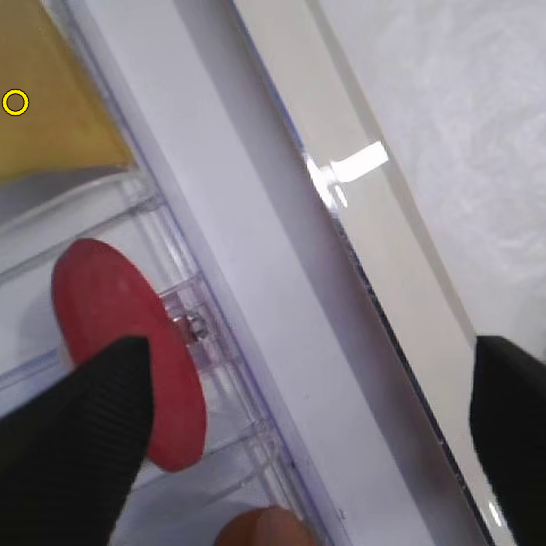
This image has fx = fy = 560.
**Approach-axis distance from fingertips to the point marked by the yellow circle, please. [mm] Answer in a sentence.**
The axial distance from the jaws to the point marked by the yellow circle is 93 millimeters.

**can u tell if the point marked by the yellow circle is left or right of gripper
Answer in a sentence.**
Relative to my fingers, the point marked by the yellow circle is on my left.

